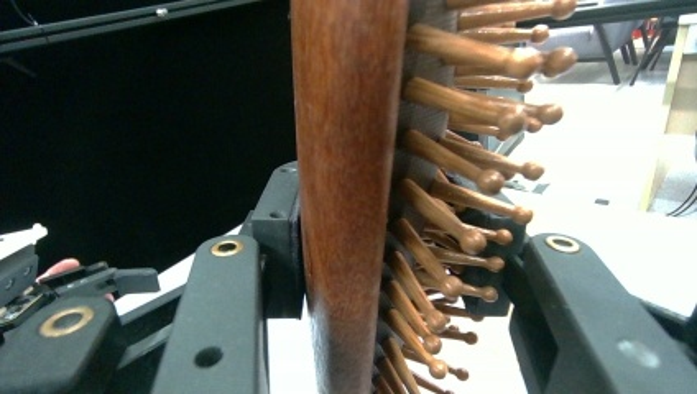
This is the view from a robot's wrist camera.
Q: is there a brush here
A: Yes.
